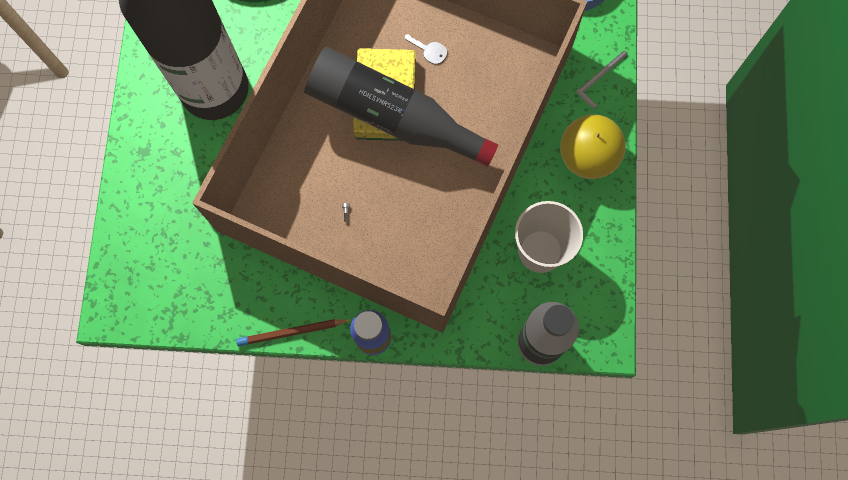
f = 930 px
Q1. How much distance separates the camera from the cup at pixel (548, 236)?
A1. Approximately 111.8 cm

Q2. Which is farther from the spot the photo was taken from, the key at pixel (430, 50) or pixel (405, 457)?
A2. Pixel (405, 457)

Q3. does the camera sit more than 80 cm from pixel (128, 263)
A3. Yes

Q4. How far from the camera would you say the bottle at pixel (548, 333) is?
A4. Approximately 94.8 cm

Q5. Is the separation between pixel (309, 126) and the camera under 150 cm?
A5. Yes

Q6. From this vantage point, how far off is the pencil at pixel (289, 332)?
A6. Approximately 108.7 cm

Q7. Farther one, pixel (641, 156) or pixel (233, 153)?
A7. Pixel (641, 156)

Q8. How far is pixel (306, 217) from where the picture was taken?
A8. Approximately 112.8 cm

